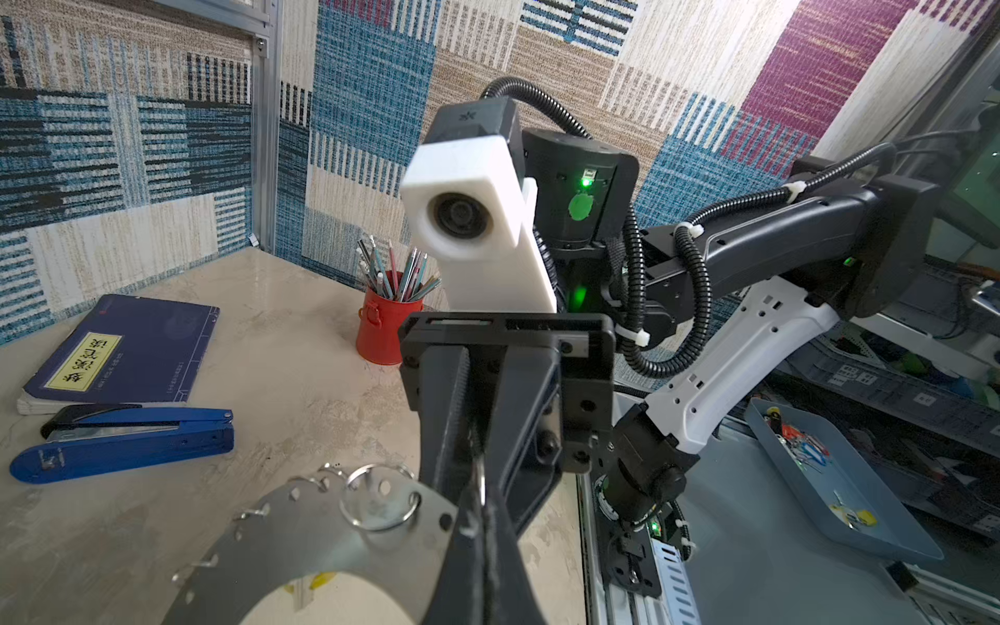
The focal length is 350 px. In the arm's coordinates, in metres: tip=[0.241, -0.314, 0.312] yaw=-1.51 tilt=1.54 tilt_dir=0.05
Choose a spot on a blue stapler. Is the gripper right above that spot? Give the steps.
Blue stapler: pixel (124, 440)
Going straight down, the gripper lands: below the picture
Error right in the picture ≈ -0.271 m
Error up in the picture ≈ 0.178 m
Picture right, in the arm's axes = (cos(yaw), sin(yaw)) = (cos(-1.51), sin(-1.51)) = (0.061, -0.998)
Picture up, in the arm's axes = (-sin(yaw), cos(yaw)) = (0.998, 0.061)
Move = error right × picture right + error up × picture up = -0.271 × (0.061, -0.998) + 0.178 × (0.998, 0.061) = (0.161, 0.281) m
Target = tip + move = (0.241, -0.314) + (0.161, 0.281) = (0.402, -0.033) m
Distance to move = √(0.161² + 0.281²) = 0.324 m
Lined up (within 0.02 m)? 0.324 ≥ 0.02, so no
